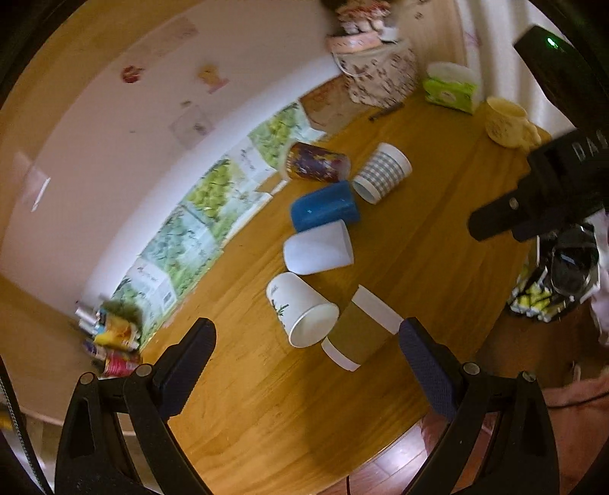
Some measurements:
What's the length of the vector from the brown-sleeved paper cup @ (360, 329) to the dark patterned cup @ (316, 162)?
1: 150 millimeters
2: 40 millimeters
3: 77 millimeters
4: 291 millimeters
4
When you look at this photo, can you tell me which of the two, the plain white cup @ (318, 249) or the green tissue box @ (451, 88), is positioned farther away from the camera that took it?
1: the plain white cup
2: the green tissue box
2
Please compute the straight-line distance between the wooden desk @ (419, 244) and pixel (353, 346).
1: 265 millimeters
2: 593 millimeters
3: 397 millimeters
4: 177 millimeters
4
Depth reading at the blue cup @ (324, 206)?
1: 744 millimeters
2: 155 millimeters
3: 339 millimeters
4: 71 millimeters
3
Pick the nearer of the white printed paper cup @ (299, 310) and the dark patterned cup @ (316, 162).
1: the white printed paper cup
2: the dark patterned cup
1
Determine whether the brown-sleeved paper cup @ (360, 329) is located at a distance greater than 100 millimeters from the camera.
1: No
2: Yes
2
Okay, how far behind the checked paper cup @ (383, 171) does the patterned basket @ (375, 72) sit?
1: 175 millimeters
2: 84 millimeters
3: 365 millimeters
2
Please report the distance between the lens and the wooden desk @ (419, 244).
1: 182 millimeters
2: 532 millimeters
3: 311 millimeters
3
